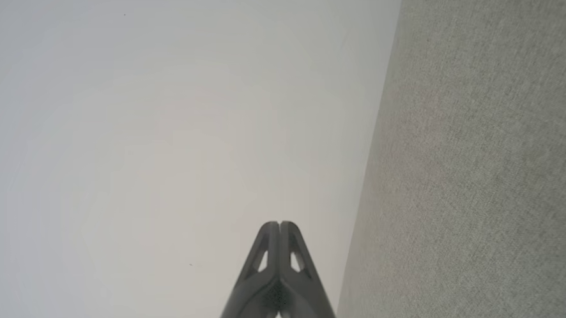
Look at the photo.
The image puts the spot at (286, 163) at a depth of 556mm.
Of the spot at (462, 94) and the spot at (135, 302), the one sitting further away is the spot at (135, 302).
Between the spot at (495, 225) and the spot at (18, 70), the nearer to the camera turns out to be the spot at (495, 225).
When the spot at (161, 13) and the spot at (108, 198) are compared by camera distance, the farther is the spot at (108, 198).
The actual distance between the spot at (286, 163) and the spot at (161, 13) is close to 303mm.
